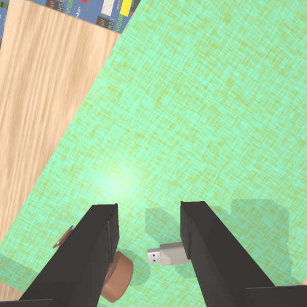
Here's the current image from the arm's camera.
For the fingertips to be even with the USB stick, the arm must advance 3.3 centimeters.
The side of the gripper that the USB stick is on is the right.
The gripper's vertical error to the USB stick, expressed in its own frame, is 5.6 centimeters down.
